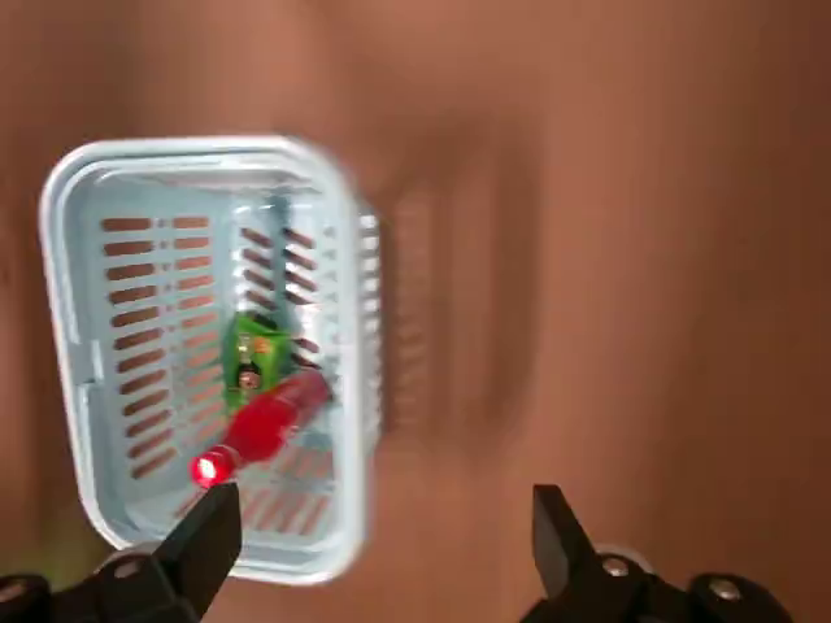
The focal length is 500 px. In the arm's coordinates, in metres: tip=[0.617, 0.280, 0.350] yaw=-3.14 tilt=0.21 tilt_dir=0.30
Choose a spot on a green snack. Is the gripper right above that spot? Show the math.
Green snack: at (257, 349)
Spot straight below the gripper: (480, 308)
Gap right in the picture ≈ -0.220 m
Gap up in the picture ≈ -0.044 m
Picture right, in the arm's axes = (cos(yaw), sin(yaw)) = (cos(-3.14), sin(-3.14)) = (-1.000, -0.002)
Picture up, in the arm's axes = (-sin(yaw), cos(yaw)) = (0.002, -1.000)
Move = gap right × picture right + gap up × picture up = -0.220 × (-1.000, -0.002) + (-0.044) × (0.002, -1.000) = (0.220, 0.044) m
New position = tip + move = (0.617, 0.280) + (0.220, 0.044) = (0.837, 0.324) m
Distance to move = √(0.220² + 0.044²) = 0.224 m
Lined up (within 0.02 m)? 0.224 ≥ 0.02, so no
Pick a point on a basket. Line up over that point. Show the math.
Basket: at (172, 236)
Spot straight below the gripper: (480, 308)
Gap right in the picture ≈ -0.270 m
Gap up in the picture ≈ 0.070 m
Picture right, in the arm's axes = (cos(yaw), sin(yaw)) = (cos(-3.14), sin(-3.14)) = (-1.000, -0.002)
Picture up, in the arm's axes = (-sin(yaw), cos(yaw)) = (0.002, -1.000)
Move = gap right × picture right + gap up × picture up = -0.270 × (-1.000, -0.002) + 0.070 × (0.002, -1.000) = (0.270, -0.069) m
New position = tip + move = (0.617, 0.280) + (0.270, -0.069) = (0.887, 0.211) m
Distance to move = √(0.270² + (-0.069)²) = 0.279 m
Lined up before the move (within 0.02 m)? 0.279 ≥ 0.02, so no
